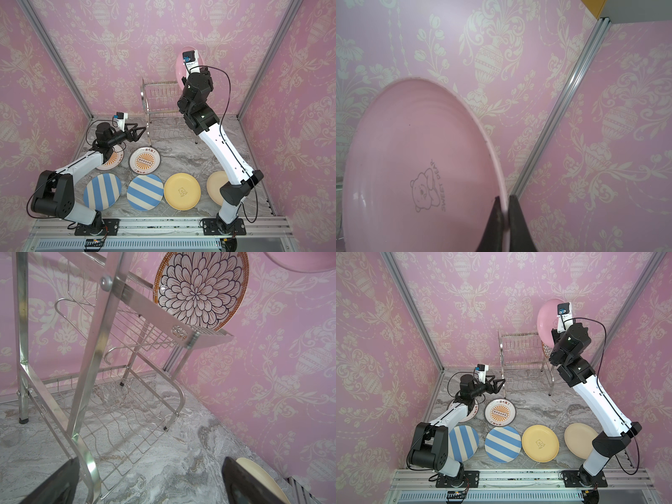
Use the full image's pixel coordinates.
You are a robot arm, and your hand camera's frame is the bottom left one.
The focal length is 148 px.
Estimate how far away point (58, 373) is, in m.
0.43
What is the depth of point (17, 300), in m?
0.20
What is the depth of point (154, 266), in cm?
42.9
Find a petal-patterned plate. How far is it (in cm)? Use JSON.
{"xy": [199, 290], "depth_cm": 34.1}
